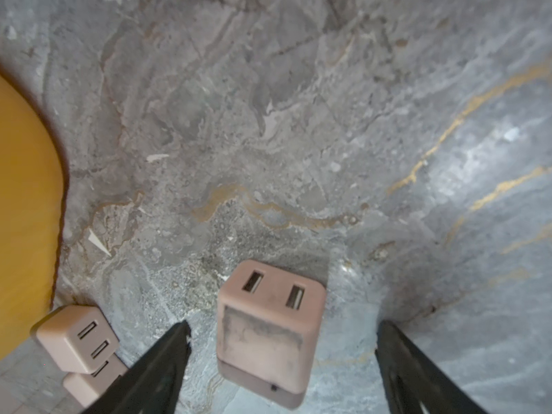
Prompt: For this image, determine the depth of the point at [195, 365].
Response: 0.170 meters

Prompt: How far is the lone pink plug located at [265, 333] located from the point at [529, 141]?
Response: 0.099 meters

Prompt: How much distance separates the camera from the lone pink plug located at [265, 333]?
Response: 0.087 meters

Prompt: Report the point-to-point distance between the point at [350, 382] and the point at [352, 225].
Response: 0.085 meters

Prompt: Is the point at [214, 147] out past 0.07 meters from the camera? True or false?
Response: true

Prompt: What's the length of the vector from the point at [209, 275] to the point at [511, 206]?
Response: 0.128 meters

